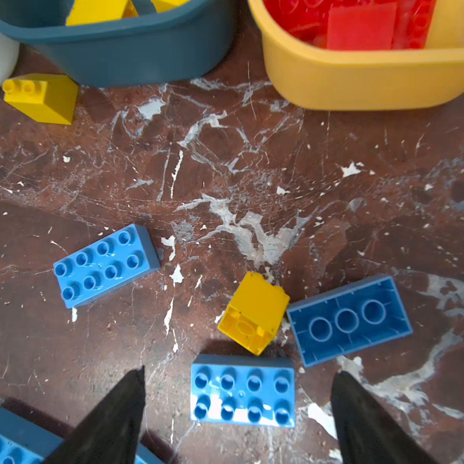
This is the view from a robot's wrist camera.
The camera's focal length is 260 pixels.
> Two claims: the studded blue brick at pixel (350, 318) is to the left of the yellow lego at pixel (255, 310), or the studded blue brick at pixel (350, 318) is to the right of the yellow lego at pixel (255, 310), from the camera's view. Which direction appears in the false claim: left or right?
Left.
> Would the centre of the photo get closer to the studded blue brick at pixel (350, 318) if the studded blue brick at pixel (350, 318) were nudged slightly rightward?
No.
